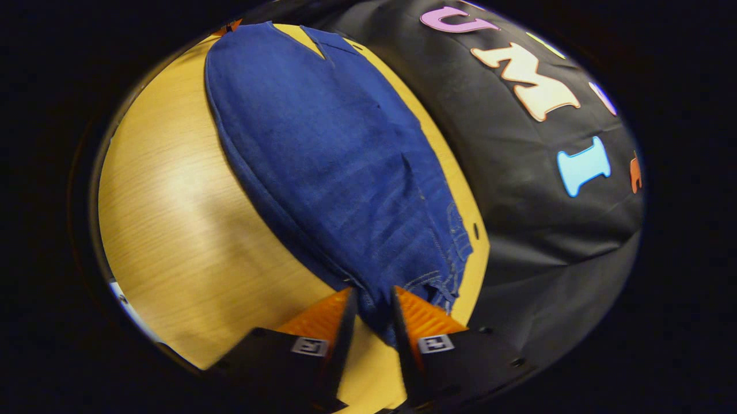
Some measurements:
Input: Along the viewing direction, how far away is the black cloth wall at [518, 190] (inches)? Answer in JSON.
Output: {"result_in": 18.8}
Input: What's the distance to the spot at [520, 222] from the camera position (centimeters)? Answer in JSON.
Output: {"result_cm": 52.1}
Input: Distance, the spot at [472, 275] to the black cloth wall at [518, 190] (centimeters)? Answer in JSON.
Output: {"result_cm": 38.7}
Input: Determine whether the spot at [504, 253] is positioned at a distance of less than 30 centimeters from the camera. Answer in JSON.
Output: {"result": false}
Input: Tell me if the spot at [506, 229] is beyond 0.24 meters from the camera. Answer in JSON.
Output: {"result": true}
